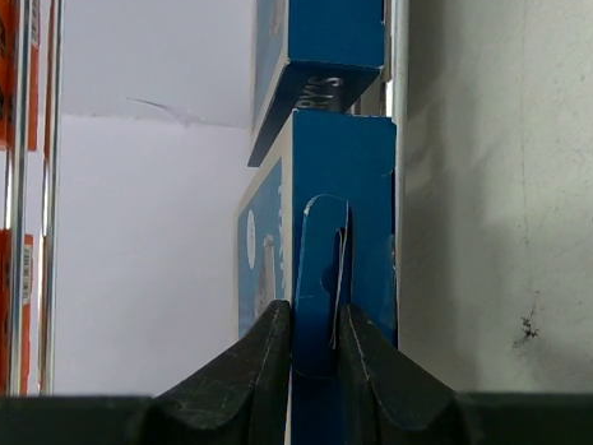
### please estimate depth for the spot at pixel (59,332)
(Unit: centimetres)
approx. 54.4 centimetres

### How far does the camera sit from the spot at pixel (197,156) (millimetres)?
approx. 676 millimetres

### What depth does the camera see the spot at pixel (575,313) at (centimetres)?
approx. 11.7 centimetres

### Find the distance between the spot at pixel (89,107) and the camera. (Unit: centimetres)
approx. 66.5 centimetres

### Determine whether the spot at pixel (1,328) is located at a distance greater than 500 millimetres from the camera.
no

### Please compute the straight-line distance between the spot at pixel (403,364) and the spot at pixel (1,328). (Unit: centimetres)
approx. 23.1 centimetres

